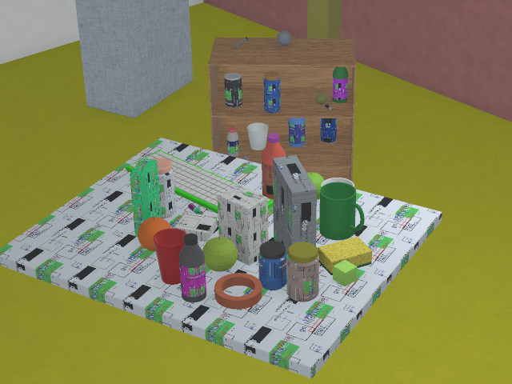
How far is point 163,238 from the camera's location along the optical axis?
2.363 m

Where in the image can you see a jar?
(272, 265)

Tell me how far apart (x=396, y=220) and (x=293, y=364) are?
610mm

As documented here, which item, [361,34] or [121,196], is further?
[361,34]

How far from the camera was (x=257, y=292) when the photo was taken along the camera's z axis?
90.06 inches

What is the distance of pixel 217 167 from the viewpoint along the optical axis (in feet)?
9.327

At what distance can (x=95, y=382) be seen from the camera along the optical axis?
10.630 feet

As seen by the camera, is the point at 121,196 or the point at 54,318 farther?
the point at 54,318

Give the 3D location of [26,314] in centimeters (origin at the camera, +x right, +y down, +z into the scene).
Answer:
(-79.4, 42.4, 355.7)

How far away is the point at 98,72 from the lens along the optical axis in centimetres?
487.0

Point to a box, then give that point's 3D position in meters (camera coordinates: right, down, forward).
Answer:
[293, 202], at (0.082, 0.024, 2.285)

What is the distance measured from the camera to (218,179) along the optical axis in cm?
274.9

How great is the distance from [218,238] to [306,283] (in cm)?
25.2

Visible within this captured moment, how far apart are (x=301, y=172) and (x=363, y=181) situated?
2002mm

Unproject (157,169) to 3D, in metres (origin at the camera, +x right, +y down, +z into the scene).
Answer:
(-0.242, -0.056, 2.523)

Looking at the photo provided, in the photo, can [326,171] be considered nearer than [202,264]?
No

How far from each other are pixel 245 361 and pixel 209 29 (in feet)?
9.734

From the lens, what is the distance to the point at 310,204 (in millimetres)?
2298

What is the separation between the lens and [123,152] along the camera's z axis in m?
4.589
